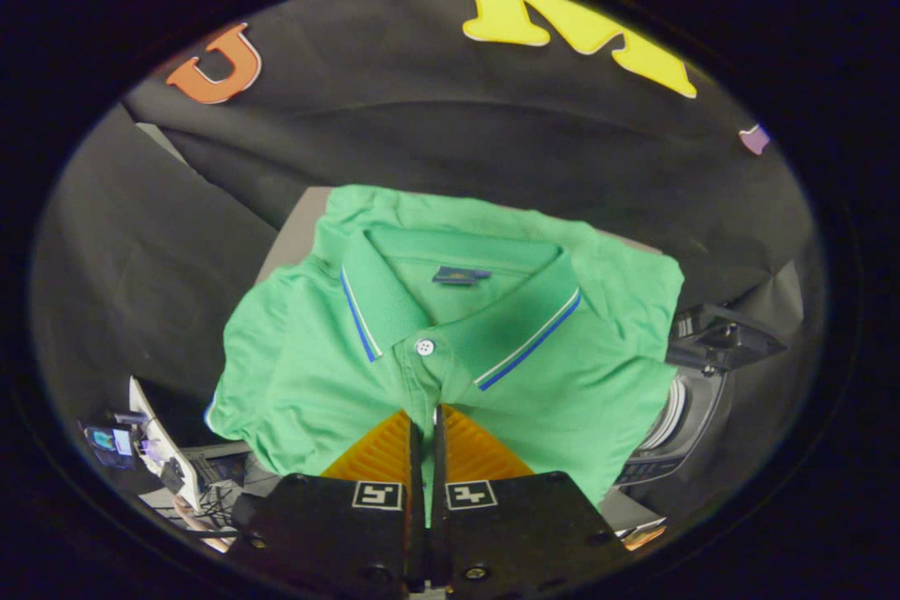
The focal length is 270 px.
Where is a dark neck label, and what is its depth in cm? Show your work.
Pixel: (462, 275)
Endpoints: (436, 274), (486, 279)
Span in pixels = sqrt((486 - 436)^2 + (279 - 274)^2) = 50 px
Real span: about 3.4 cm
Depth = focal length * real span / span in pixels = 270 * 3.4 / 50 = 18.4 cm
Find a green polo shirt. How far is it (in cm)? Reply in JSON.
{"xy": [457, 350], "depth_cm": 16.0}
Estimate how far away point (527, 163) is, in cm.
50.1
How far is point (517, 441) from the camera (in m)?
0.14
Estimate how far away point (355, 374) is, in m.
0.17
